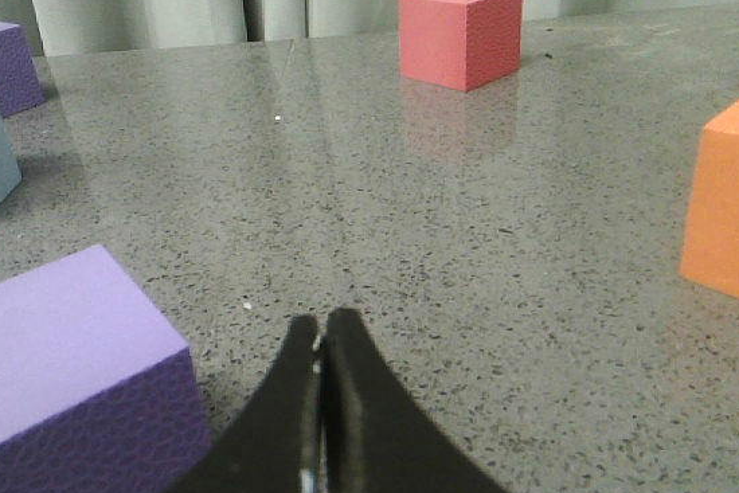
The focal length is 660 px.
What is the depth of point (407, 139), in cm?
39.3
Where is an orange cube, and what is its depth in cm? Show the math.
Position in the image: (720, 245)
Opposite edges: (718, 116), (718, 289)
Size in pixels = 289 - 116 = 173 px
Real size ≈ 6.3 cm
Distance = focal length · real size / size in pixels = 660 · 6.3 / 173 = 24.0 cm
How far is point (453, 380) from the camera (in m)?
0.215
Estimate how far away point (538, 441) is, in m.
0.192
